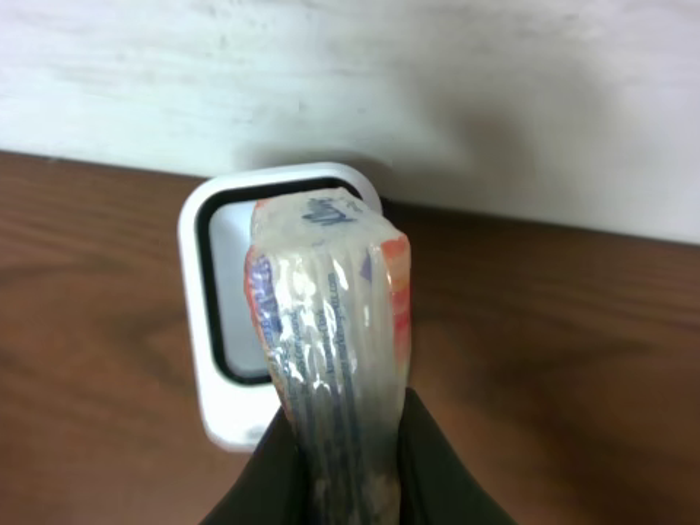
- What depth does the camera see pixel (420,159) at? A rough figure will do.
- 0.25 m, roughly.
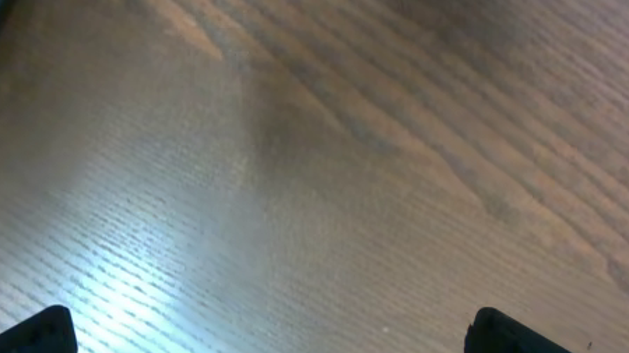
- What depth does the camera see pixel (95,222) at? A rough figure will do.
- 0.23 m, roughly.
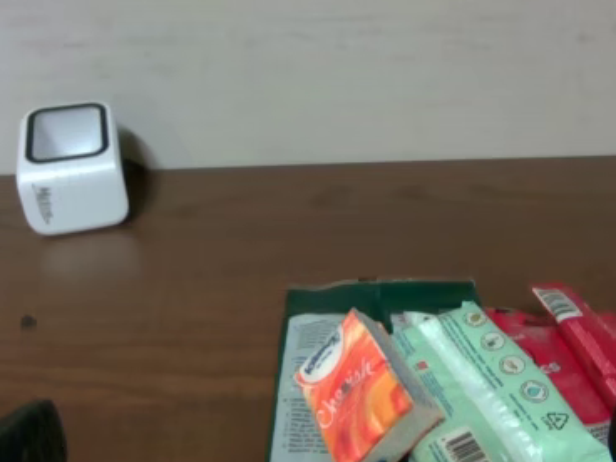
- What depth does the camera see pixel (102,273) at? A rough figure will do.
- 0.44 m, roughly.
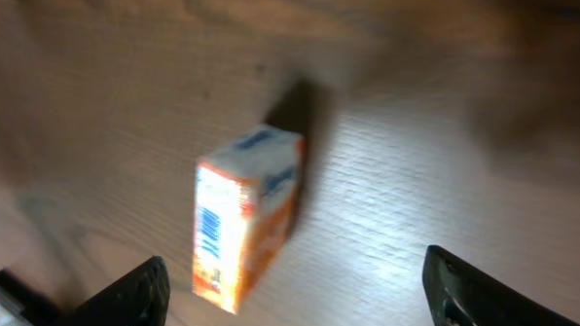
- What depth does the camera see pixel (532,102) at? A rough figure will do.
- 0.11 m, roughly.
